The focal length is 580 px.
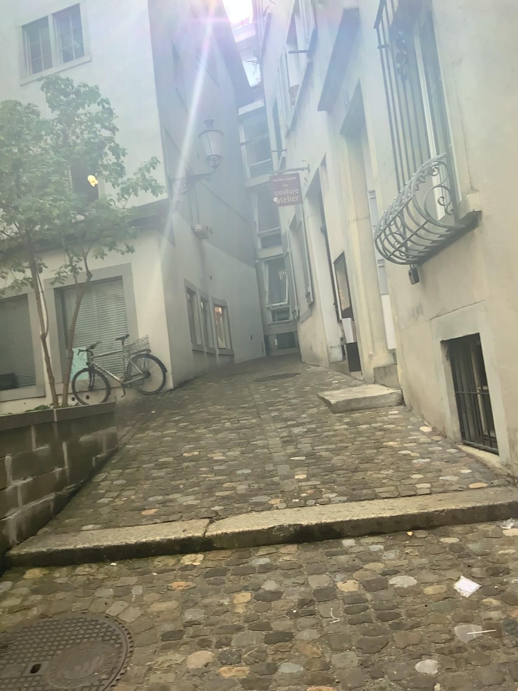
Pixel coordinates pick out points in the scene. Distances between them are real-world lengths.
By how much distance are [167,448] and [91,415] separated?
2.24 feet

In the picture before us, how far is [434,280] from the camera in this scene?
414cm

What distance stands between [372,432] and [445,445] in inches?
25.2

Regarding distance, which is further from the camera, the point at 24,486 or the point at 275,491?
the point at 275,491

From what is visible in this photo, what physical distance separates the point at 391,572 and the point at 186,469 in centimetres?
191

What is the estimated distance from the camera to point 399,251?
162 inches

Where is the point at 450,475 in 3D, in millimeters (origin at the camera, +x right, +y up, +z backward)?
(1129, -802, -3383)

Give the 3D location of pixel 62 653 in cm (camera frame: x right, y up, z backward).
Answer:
(-77, -124, -227)

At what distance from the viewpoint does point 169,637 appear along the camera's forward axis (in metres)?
2.29

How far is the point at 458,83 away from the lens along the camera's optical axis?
3.20 metres

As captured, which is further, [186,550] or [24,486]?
[24,486]

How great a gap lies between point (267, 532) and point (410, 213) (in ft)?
6.58

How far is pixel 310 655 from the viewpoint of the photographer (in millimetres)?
2080

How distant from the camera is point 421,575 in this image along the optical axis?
2.50m

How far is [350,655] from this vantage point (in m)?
2.06

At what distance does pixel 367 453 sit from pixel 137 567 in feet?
6.01

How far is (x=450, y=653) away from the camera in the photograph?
2016 millimetres

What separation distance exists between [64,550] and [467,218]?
285 centimetres

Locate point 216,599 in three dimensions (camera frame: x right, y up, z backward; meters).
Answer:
(-0.18, -1.13, -2.50)

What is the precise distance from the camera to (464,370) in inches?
158

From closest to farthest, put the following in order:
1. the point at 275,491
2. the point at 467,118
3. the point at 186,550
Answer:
the point at 186,550 → the point at 467,118 → the point at 275,491

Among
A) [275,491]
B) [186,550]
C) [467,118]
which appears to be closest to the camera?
[186,550]
